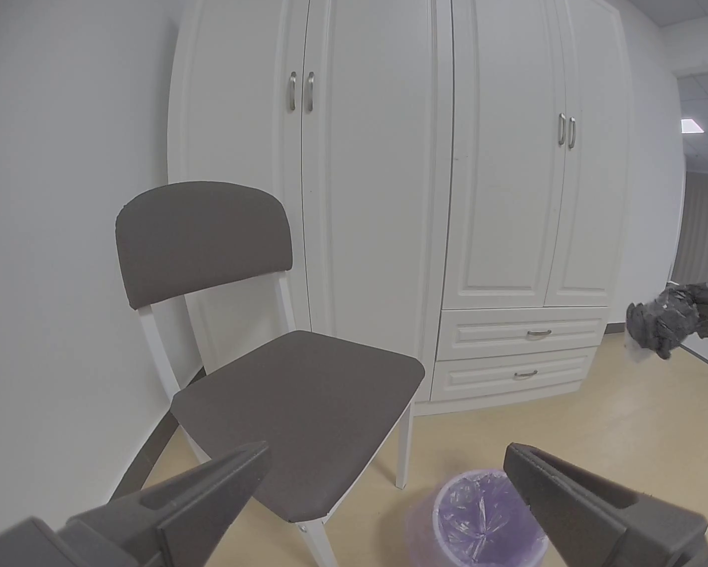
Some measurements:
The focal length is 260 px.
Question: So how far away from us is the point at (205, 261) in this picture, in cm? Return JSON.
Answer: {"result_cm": 46.9}

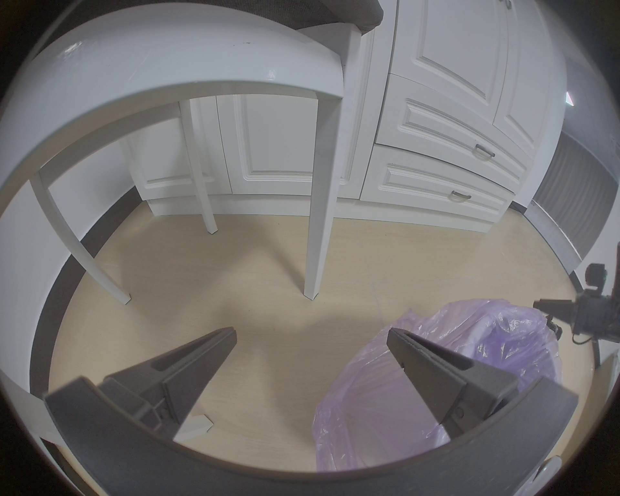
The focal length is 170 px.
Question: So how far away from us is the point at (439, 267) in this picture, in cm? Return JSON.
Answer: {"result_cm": 44.9}

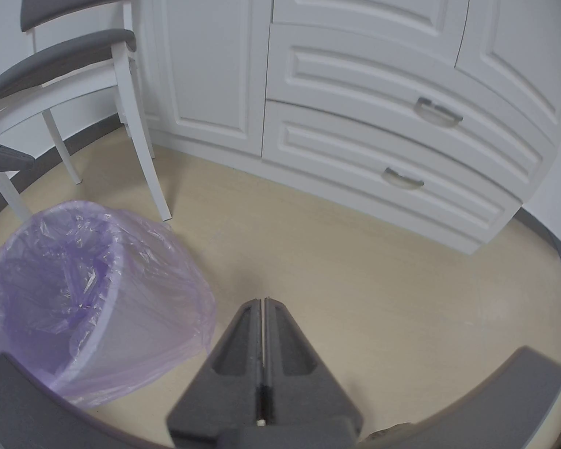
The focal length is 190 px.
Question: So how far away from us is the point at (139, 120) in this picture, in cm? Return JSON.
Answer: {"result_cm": 25.9}

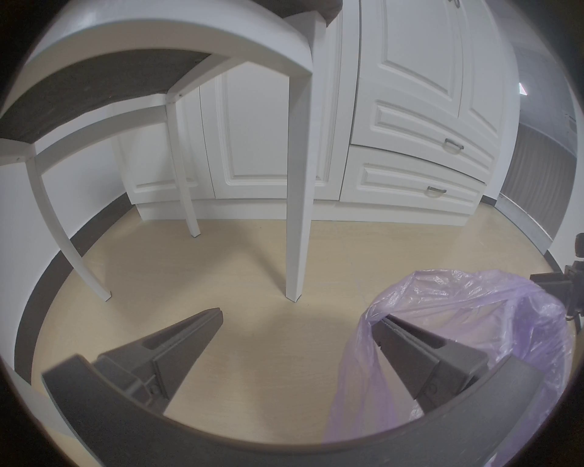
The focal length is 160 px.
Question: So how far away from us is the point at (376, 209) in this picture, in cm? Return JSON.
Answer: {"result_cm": 52.8}

